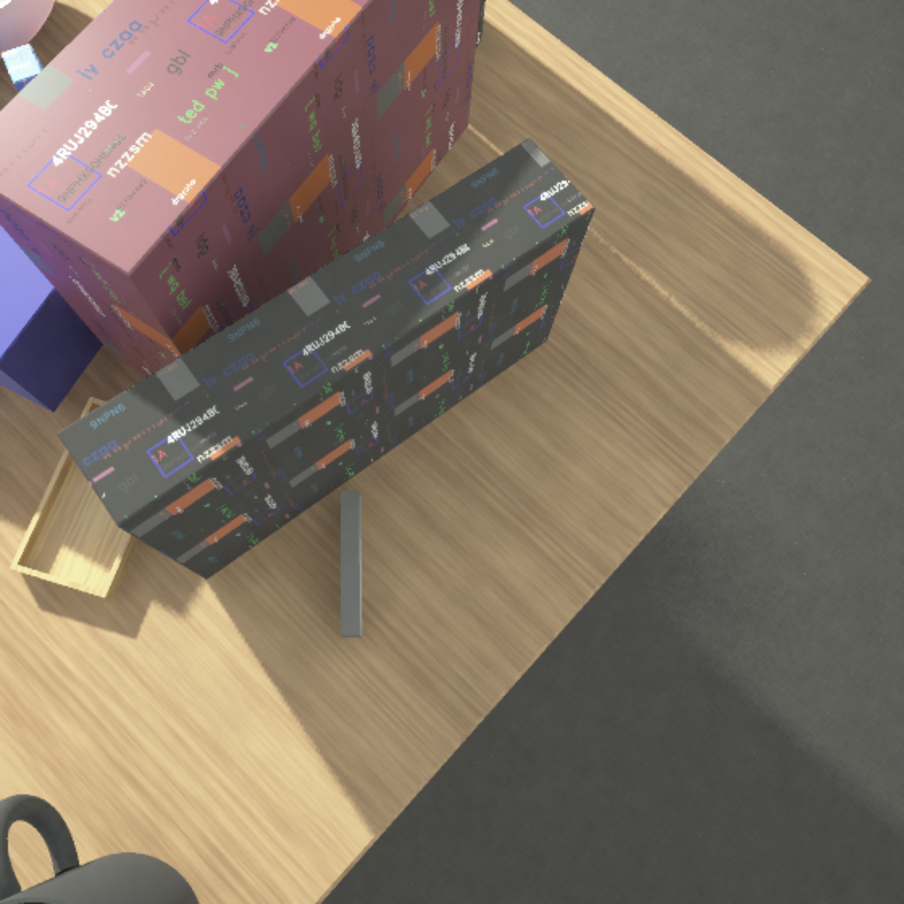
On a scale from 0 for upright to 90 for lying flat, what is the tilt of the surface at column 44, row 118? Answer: 90 degrees
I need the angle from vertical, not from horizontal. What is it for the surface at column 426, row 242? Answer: 90 degrees
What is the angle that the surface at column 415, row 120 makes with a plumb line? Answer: 0 degrees
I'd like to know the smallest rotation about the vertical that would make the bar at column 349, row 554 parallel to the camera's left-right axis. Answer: 87 degrees
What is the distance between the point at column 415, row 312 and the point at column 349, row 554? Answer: 13.8 centimeters
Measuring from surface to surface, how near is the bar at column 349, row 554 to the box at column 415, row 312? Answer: 0.6 centimeters
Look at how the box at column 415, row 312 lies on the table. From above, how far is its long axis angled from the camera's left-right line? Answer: 37 degrees
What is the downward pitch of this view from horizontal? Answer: 72 degrees
